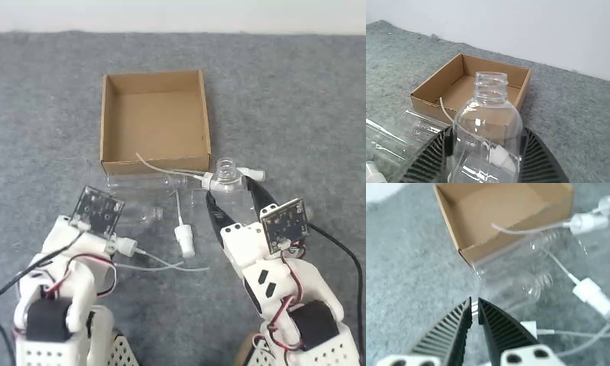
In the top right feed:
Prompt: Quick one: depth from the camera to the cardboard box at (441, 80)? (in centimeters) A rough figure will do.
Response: 35 cm

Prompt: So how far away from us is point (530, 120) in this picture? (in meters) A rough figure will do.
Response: 0.32 m

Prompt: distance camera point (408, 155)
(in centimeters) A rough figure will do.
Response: 26 cm

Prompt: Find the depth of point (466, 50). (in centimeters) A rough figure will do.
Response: 52 cm

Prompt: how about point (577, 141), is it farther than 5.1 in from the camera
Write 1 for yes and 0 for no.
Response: 1

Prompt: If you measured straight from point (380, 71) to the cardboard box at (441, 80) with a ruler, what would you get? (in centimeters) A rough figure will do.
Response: 17 cm

